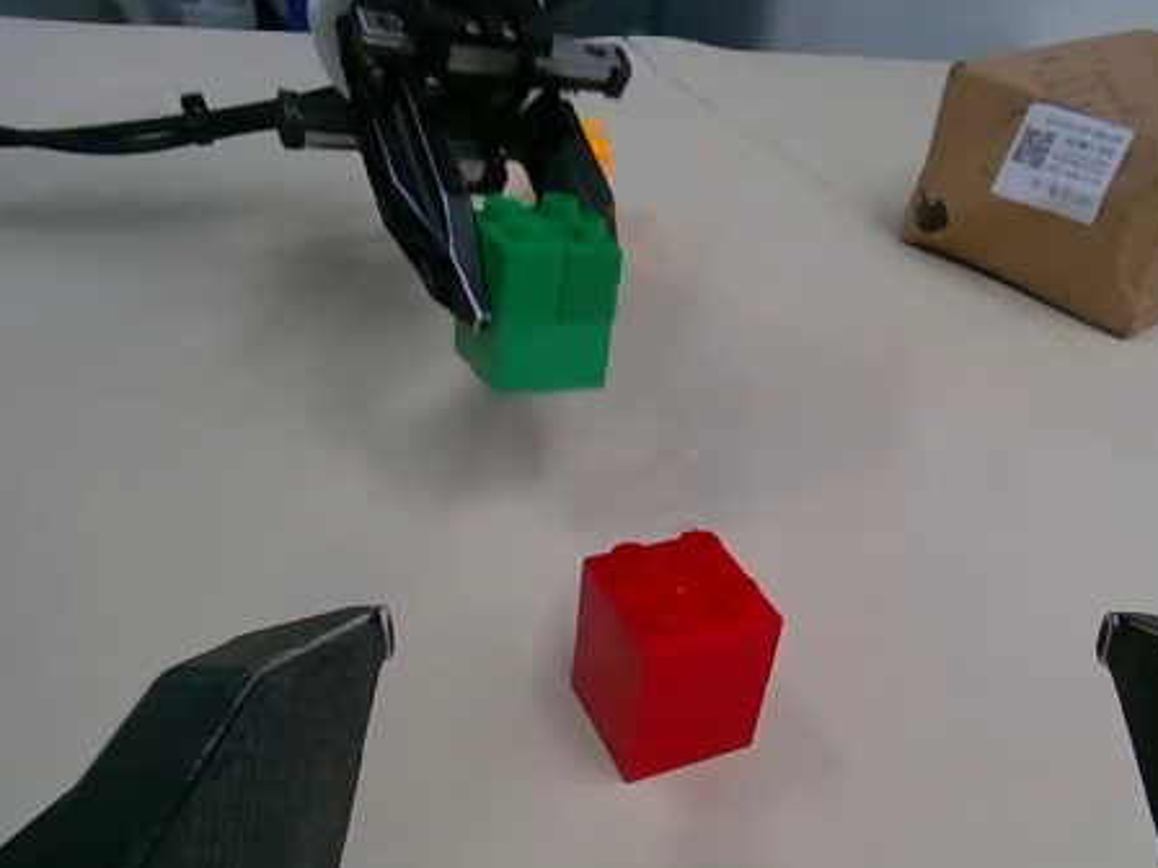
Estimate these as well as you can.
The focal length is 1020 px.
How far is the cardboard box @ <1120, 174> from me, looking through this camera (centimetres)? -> about 40.1 centimetres
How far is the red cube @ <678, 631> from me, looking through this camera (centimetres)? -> about 18.4 centimetres
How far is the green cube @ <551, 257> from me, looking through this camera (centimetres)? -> about 24.0 centimetres
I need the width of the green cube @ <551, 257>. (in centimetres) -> about 3.2 centimetres
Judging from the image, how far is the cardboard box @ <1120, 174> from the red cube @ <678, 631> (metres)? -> about 0.326 metres
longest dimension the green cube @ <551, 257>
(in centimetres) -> about 4.8 centimetres
